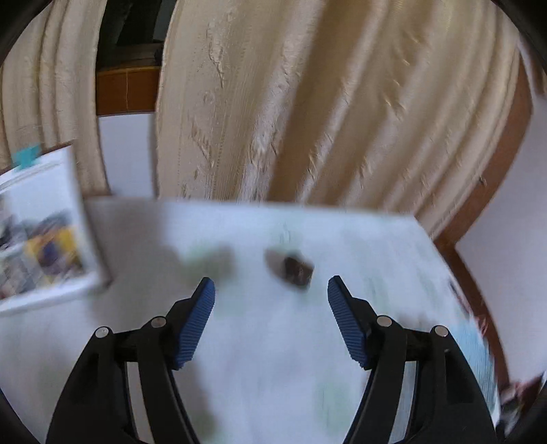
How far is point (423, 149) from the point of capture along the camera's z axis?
50.4cm

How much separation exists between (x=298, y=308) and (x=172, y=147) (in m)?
0.391

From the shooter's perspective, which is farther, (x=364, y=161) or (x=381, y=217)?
(x=364, y=161)

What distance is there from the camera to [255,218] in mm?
269

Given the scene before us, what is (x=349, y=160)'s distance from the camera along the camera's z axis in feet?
1.688

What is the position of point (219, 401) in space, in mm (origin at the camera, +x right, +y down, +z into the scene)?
(-42, 145, 123)

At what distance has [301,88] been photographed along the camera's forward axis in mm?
407

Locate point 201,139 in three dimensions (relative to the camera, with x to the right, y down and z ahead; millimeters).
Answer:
(-155, -191, 422)

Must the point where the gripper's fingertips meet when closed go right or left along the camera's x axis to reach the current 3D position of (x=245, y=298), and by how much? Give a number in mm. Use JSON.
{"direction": "left", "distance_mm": 25}

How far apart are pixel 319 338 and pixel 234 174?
1.202 ft

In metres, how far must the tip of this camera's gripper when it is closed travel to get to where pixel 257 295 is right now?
0.087

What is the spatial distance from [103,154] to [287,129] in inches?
19.61

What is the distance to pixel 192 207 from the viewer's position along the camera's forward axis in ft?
0.784

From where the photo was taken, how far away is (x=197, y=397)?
121mm

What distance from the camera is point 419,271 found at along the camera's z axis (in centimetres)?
30.7

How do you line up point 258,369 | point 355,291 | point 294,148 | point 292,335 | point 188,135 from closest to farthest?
point 258,369 < point 292,335 < point 355,291 < point 188,135 < point 294,148

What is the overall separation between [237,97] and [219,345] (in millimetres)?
398

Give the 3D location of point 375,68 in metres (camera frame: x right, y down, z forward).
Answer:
(0.251, -0.379, 0.353)

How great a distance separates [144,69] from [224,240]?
425 millimetres

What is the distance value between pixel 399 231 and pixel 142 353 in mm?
442

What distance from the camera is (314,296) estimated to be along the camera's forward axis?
22.4 centimetres

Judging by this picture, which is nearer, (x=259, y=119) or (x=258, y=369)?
(x=258, y=369)

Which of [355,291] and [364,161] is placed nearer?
[355,291]

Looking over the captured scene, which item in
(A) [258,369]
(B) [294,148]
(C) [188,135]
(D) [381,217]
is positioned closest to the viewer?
(A) [258,369]

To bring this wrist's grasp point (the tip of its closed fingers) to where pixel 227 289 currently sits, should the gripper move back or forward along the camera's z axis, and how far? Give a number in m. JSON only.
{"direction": "forward", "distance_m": 0.073}

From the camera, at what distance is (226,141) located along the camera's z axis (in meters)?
0.416

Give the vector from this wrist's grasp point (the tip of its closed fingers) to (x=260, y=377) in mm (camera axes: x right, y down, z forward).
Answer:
(-9, 98, 18)
